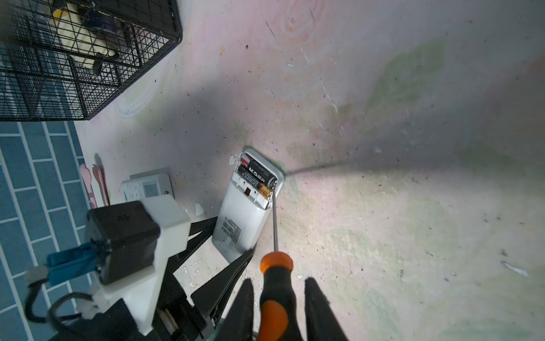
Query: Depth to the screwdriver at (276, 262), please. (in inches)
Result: Approximately 3.9 in
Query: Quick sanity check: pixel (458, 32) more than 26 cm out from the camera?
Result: No
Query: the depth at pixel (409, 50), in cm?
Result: Approximately 11.9 cm
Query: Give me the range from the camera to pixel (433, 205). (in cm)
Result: Approximately 12.7 cm
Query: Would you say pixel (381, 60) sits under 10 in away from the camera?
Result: Yes
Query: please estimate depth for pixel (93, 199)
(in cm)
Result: Approximately 46.1 cm
